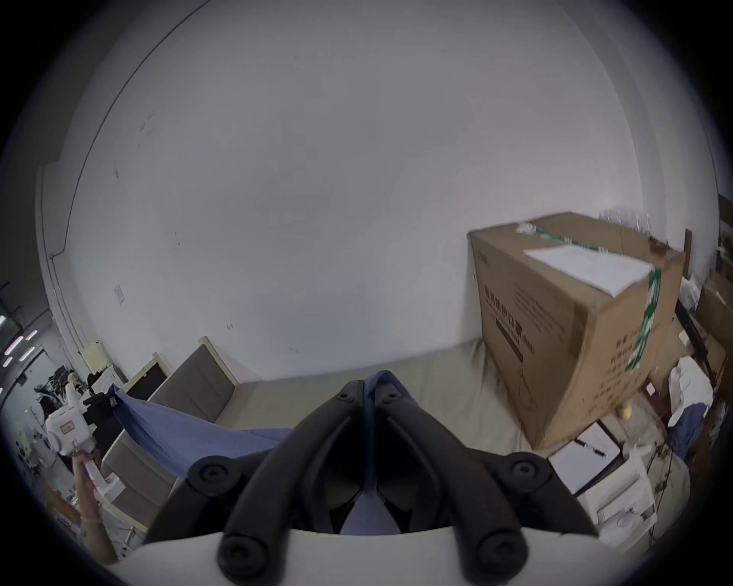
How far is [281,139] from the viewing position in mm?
654

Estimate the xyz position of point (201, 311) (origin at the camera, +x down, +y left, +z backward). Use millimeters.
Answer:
(102, 957, -1026)

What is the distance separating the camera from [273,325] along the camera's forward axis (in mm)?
1005

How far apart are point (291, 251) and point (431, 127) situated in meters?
0.718

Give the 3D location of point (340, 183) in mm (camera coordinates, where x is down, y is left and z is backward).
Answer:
(-398, 92, -720)

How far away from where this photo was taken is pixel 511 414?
538mm

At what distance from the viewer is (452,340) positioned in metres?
0.946

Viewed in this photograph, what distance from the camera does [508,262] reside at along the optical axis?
0.494m

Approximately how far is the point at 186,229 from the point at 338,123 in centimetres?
89.4

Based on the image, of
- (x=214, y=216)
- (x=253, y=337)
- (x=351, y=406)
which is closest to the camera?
(x=351, y=406)

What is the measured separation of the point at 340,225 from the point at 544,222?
2.657 ft

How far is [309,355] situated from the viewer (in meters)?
1.055

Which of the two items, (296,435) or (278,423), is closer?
(296,435)

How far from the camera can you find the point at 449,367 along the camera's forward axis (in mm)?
841

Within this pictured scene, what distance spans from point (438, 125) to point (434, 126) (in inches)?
0.74

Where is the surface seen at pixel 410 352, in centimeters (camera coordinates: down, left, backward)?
(27.8, -20.7, -98.5)

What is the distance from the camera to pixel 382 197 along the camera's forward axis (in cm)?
72.9

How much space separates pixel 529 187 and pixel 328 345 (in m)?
1.128

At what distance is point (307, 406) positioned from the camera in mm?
885

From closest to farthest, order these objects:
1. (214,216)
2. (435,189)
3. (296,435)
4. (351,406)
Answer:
(296,435) → (351,406) → (435,189) → (214,216)

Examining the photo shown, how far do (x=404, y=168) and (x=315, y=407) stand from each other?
3.380 ft
